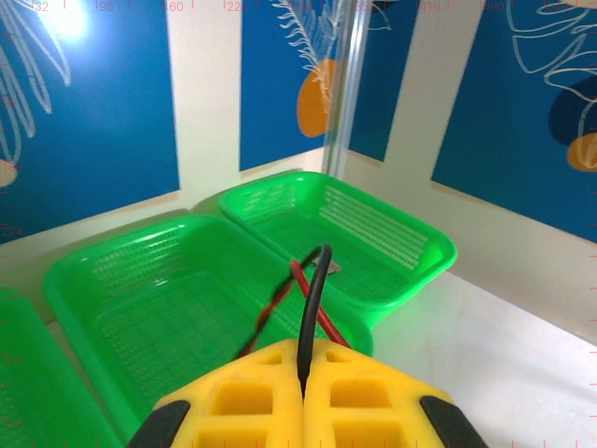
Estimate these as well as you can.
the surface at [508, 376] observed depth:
50 centimeters
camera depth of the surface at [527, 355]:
53 centimeters
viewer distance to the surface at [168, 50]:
49 centimeters
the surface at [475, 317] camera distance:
59 centimeters
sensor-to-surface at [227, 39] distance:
55 centimeters
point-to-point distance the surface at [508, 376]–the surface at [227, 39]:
63 centimeters
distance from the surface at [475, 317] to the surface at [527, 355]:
9 centimeters
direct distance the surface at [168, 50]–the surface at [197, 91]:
7 centimeters
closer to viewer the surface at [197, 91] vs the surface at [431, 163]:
The surface at [197, 91]
